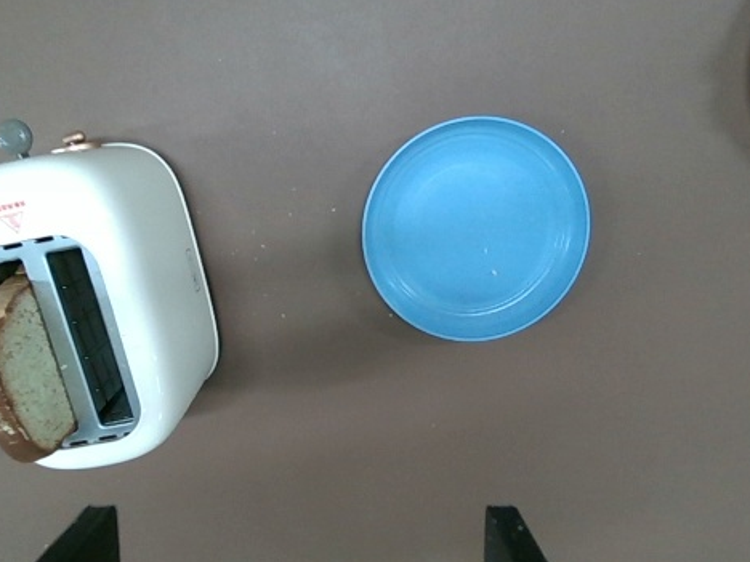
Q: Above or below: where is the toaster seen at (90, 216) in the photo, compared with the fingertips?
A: In the photo, the toaster seen at (90, 216) is above the fingertips.
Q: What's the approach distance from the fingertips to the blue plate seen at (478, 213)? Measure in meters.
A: About 0.396 m, forward only.
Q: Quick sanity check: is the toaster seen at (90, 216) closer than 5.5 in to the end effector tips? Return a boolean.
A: False
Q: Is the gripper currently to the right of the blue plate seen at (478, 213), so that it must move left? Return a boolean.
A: False
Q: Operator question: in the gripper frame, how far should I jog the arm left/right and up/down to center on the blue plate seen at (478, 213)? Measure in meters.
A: Go 0.129 m to the right and 0.090 m up.
